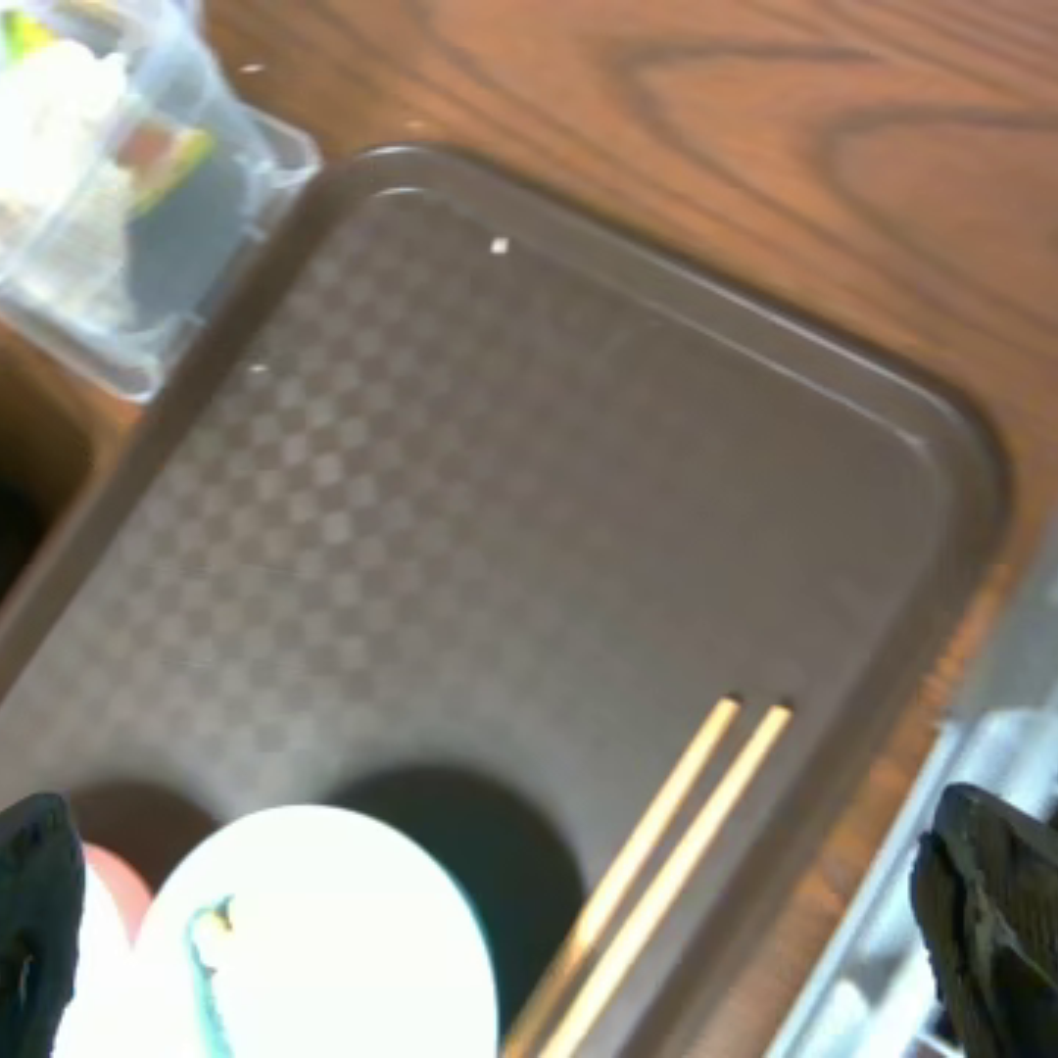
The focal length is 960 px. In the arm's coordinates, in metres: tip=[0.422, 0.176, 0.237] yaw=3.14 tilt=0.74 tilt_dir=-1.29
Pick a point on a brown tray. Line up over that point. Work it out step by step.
Brown tray: pixel (524, 501)
Going straight down, the gripper lands at: (667, 821)
Error right in the image ≈ -0.047 m
Error up in the image ≈ 0.115 m
Image right, in the arm's axes = (cos(yaw), sin(yaw)) = (cos(3.14), sin(3.14)) = (-1.000, 0.002)
Image up, in the arm's axes = (-sin(yaw), cos(yaw)) = (-0.002, -1.000)
Move = error right × image right + error up × image up = -0.047 × (-1.000, 0.002) + 0.115 × (-0.002, -1.000) = (0.047, -0.115) m
New position = tip + move = (0.422, 0.176) + (0.047, -0.115) = (0.469, 0.061) m
Distance to move = √(0.047² + (-0.115)²) = 0.124 m
Lined up before the move (within 0.02 m)? 0.124 ≥ 0.02, so no
